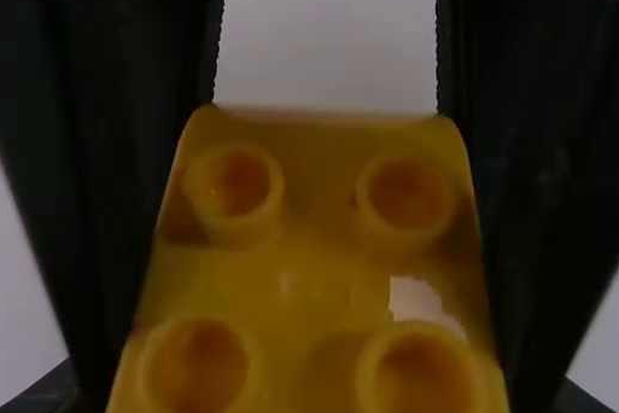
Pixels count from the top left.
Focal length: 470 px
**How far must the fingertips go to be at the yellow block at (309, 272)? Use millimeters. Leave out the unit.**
42

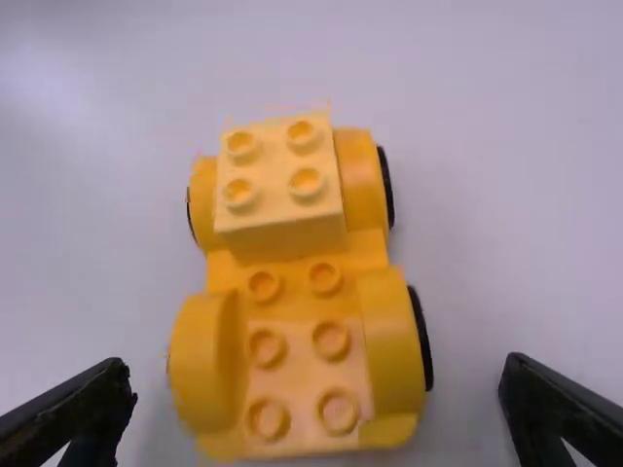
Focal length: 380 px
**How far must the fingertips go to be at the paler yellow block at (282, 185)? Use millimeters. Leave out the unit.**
48

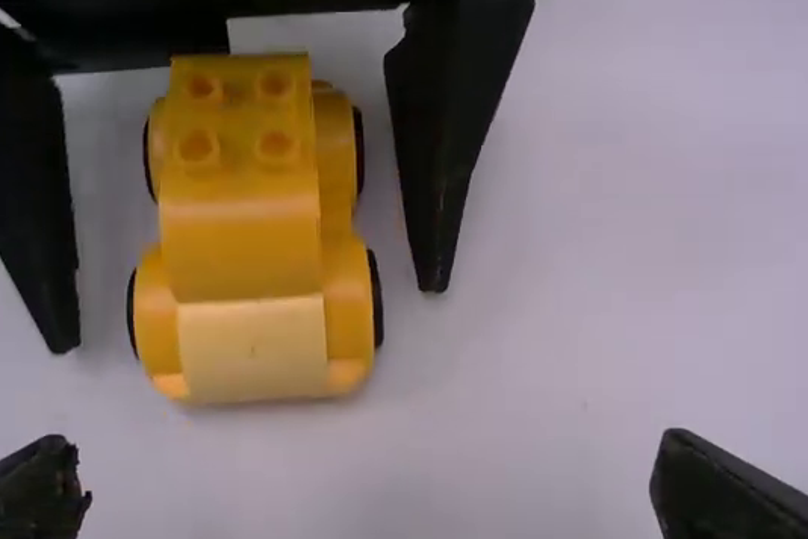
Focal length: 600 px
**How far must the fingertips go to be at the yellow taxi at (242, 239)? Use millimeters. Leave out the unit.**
53

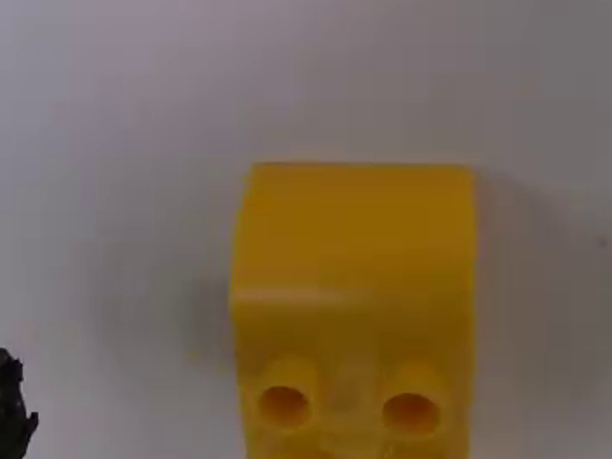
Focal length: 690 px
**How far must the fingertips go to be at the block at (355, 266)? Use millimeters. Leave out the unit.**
22

